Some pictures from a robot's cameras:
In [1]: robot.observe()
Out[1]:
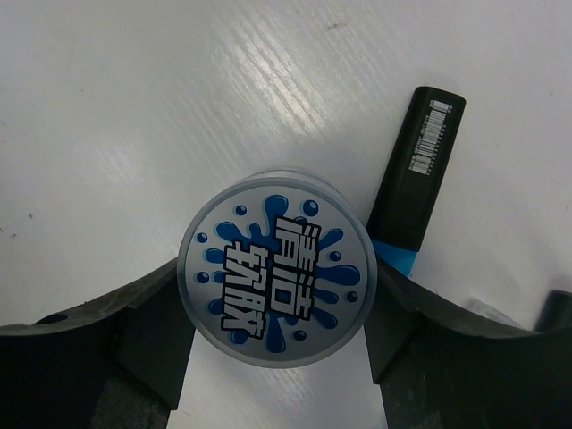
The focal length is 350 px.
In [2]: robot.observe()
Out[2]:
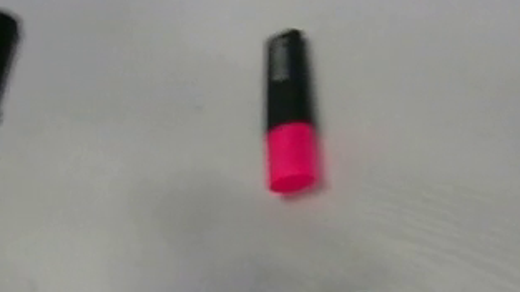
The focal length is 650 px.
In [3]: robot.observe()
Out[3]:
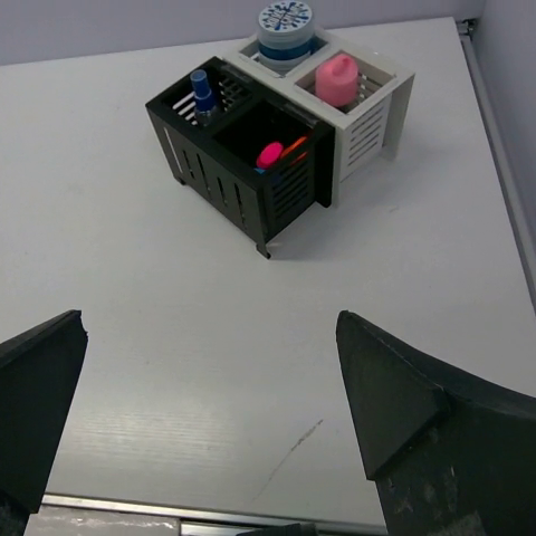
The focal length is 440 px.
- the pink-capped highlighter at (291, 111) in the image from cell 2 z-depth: 34.8 centimetres
